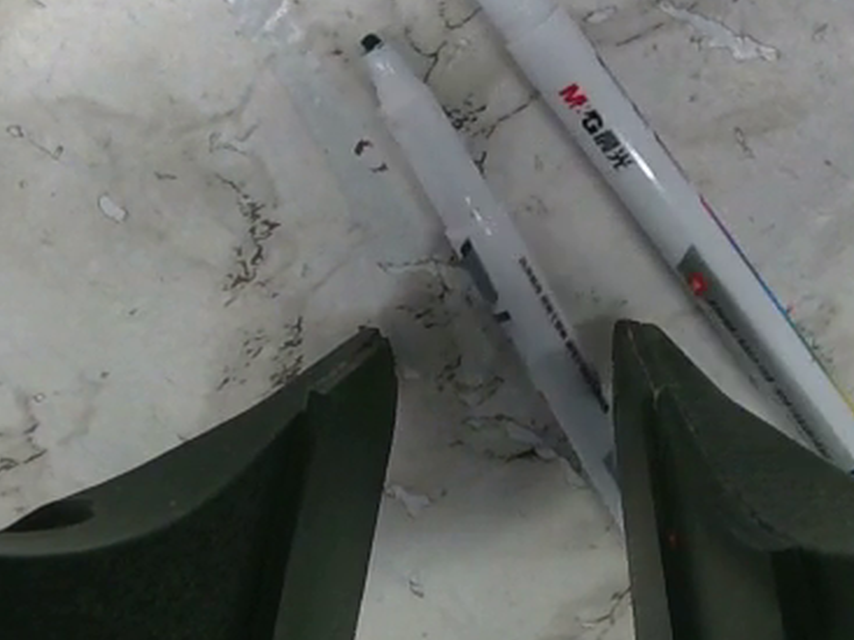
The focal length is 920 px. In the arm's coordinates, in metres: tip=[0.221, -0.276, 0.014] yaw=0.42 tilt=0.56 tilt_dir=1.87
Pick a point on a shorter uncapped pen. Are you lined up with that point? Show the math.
Shorter uncapped pen: at (454, 182)
Going straight down, the gripper lands at: (499, 341)
Error right in the picture ≈ -0.007 m
Error up in the picture ≈ 0.027 m
Picture right, in the arm's axes = (cos(yaw), sin(yaw)) = (cos(0.42), sin(0.42)) = (0.913, 0.408)
Picture up, in the arm's axes = (-sin(yaw), cos(yaw)) = (-0.408, 0.913)
Move = error right * picture right + error up * picture up = -0.007 * (0.913, 0.408) + 0.027 * (-0.408, 0.913) = (-0.017, 0.022) m
Goal = tip + move = (0.221, -0.276) + (-0.017, 0.022) = (0.204, -0.254) m
Length of the move = sqrt((-0.017)^2 + 0.022^2) = 0.028 m
Lined up (within 0.02 m)? 0.028 >= 0.02, so no
